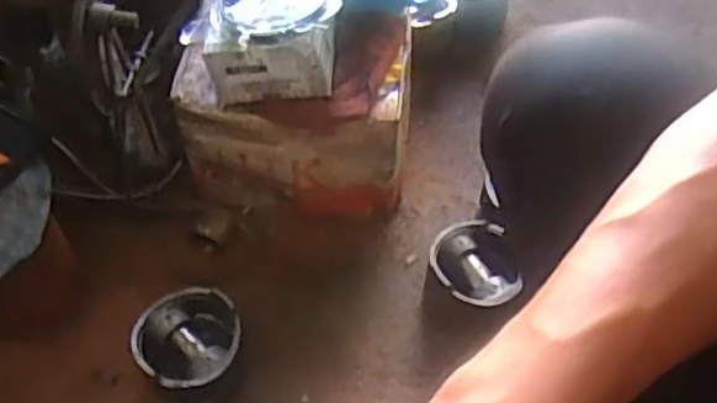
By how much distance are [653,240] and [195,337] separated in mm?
501

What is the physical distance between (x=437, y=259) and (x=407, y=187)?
0.524 feet

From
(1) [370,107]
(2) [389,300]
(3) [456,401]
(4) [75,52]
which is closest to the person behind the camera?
(3) [456,401]

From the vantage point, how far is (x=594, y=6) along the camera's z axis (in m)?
1.107

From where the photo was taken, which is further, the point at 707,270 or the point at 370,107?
the point at 370,107

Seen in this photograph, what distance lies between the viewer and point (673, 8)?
1077 mm

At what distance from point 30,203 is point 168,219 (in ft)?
0.662

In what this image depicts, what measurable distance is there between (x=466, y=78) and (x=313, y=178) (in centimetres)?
35.9

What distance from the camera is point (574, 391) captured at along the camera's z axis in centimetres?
30.4

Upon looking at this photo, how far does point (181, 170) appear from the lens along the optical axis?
2.806 ft

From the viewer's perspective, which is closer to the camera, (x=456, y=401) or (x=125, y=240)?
(x=456, y=401)

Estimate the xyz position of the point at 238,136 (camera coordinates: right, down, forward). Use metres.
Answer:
(-0.117, -0.063, 0.750)

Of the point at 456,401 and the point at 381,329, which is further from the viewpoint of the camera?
the point at 381,329

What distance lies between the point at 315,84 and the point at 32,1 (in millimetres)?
242

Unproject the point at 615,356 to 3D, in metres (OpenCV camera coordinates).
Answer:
(0.103, 0.063, 0.310)

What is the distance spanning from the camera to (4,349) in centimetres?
76.5

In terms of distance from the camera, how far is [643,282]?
0.315m

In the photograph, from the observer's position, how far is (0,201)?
0.618 meters

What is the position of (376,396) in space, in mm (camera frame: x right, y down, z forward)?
(18, 191, 759)

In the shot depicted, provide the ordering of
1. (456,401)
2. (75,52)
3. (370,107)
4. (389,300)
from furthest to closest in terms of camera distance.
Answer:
1. (389,300)
2. (370,107)
3. (75,52)
4. (456,401)

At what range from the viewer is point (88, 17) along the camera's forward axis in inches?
23.97

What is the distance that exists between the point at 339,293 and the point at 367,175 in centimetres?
13.0

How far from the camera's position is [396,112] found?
0.727 meters
